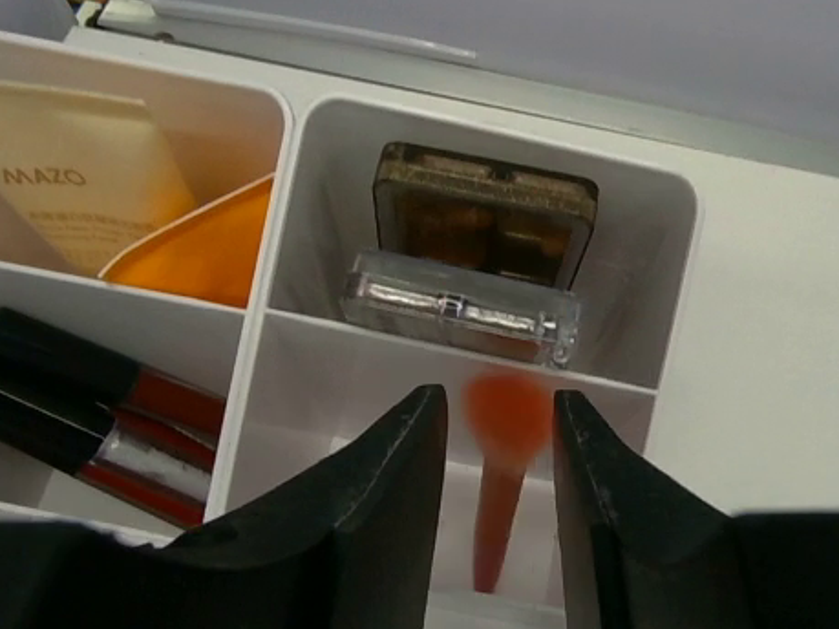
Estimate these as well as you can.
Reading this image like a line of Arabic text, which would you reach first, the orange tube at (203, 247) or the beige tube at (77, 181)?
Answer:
the orange tube
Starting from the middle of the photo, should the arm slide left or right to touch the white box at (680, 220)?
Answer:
right
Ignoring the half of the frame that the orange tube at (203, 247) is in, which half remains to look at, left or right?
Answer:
right
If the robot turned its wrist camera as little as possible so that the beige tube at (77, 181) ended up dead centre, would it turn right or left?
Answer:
left
